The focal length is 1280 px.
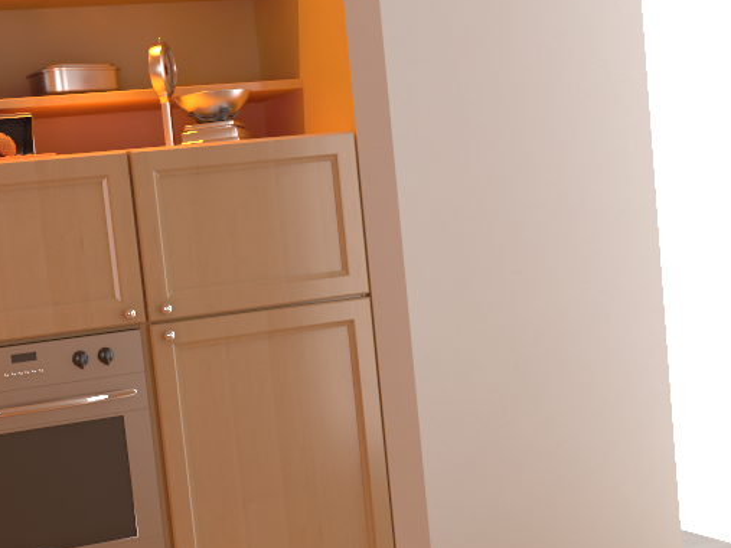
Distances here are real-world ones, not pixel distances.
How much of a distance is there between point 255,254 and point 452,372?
3.69 feet

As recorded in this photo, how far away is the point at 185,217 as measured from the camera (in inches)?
122

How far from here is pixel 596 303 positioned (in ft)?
14.2

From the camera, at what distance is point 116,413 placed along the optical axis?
9.87 feet

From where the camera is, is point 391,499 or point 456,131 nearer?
point 391,499

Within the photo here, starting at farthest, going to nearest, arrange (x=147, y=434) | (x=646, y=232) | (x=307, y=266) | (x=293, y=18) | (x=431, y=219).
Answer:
(x=646, y=232)
(x=431, y=219)
(x=293, y=18)
(x=307, y=266)
(x=147, y=434)

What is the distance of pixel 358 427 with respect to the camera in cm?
329

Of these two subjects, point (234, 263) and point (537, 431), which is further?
point (537, 431)

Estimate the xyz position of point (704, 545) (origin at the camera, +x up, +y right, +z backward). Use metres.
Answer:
(-1.11, 1.38, -5.35)

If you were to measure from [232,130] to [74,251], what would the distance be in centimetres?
51

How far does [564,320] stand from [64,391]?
6.23ft

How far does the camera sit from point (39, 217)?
116 inches

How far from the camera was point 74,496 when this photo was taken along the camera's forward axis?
2.97 m

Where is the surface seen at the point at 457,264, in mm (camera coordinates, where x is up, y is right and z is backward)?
(27, 287, -4103)

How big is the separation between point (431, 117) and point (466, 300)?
1.92 ft

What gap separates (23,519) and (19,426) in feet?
0.73

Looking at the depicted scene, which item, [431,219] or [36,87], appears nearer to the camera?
[36,87]

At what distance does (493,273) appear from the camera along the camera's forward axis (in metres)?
4.16

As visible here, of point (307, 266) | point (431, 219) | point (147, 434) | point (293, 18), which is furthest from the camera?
point (431, 219)

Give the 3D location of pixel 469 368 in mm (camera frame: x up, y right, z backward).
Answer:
(-302, 328, -4121)

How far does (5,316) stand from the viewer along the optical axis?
2.90 m

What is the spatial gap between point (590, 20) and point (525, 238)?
0.74 metres

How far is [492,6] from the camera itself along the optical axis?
4157mm
